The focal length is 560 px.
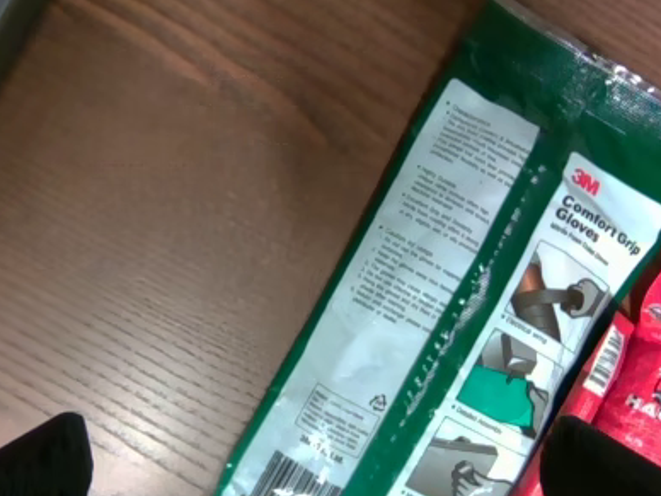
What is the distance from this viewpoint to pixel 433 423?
0.857 ft

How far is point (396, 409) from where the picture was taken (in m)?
0.260

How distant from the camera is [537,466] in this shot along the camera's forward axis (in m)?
0.266

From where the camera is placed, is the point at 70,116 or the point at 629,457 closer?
the point at 629,457

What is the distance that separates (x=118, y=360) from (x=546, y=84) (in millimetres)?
248

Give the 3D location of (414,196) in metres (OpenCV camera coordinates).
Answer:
(0.039, -0.024, 0.262)

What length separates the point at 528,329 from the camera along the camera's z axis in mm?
263

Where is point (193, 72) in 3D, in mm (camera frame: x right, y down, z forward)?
(-66, -85, 265)

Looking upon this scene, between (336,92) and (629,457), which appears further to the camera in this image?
(336,92)

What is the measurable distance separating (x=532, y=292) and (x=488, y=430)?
0.069m

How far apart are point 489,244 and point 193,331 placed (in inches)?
5.85

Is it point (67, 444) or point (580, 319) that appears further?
point (580, 319)

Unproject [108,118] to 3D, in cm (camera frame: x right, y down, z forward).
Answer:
(-10.7, -6.2, 26.2)

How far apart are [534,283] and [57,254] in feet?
0.749

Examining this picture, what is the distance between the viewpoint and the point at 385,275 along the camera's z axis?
260 mm

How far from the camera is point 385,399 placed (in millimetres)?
260

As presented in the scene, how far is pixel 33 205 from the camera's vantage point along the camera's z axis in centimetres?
26.0

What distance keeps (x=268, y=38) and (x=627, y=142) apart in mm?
184

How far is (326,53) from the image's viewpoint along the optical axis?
0.890 ft

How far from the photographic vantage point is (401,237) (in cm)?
26.1

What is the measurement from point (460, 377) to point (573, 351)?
5.5 cm
